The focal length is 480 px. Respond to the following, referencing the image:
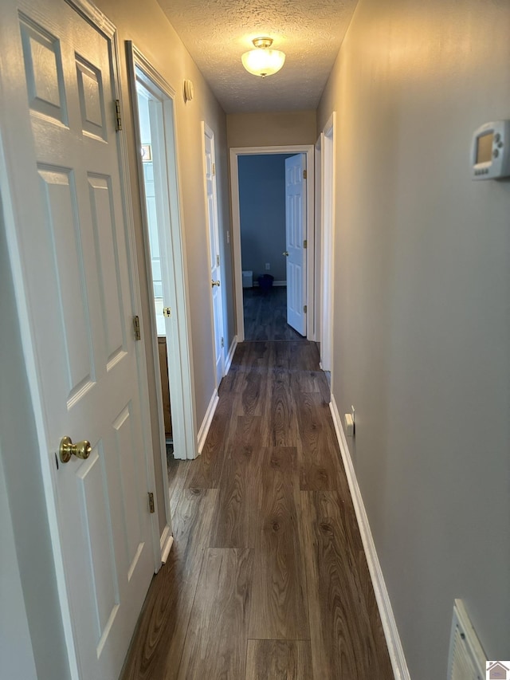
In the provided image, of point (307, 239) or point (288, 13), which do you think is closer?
point (288, 13)

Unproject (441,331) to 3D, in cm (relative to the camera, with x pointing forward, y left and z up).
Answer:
(112, -43, 2)

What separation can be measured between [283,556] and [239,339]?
359cm

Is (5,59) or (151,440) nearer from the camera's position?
(5,59)

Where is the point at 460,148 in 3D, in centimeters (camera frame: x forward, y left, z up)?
(98, -42, 39)

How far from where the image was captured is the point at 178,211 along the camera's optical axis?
2607mm

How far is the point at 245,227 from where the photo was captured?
886 cm

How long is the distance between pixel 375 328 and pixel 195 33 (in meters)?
1.97

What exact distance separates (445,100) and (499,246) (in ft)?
1.50

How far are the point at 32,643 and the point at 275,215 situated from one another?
27.2 ft

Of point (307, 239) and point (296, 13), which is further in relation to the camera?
point (307, 239)

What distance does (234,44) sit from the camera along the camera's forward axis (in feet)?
9.34

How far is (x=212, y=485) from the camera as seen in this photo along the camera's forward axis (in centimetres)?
273

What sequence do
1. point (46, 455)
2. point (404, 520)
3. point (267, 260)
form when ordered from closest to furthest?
point (46, 455)
point (404, 520)
point (267, 260)

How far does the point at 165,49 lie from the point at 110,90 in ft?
3.27

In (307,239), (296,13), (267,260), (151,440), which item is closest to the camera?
(151,440)

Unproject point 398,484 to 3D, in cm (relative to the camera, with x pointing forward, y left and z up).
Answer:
(157, -47, -47)

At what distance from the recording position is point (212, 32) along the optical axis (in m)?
2.63

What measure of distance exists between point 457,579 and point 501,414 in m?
0.45

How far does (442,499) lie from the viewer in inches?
43.9

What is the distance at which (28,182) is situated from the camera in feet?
3.40

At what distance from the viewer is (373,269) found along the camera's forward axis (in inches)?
77.2

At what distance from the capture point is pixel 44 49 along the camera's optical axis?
112cm
